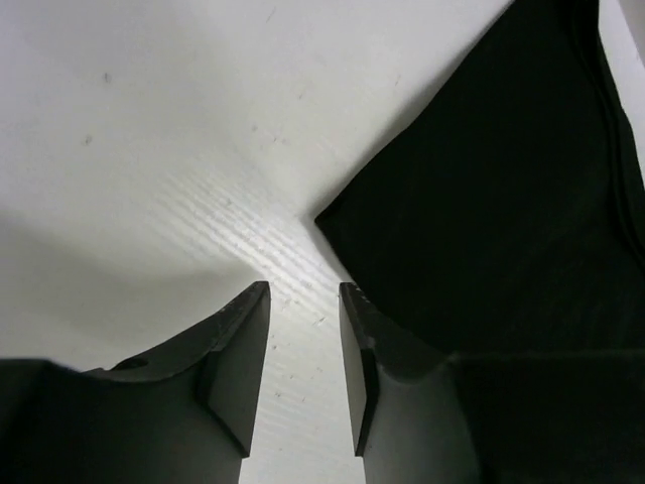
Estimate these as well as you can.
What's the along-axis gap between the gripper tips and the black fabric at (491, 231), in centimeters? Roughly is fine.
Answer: 10 cm
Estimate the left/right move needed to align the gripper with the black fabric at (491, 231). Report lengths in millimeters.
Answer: right: 125 mm
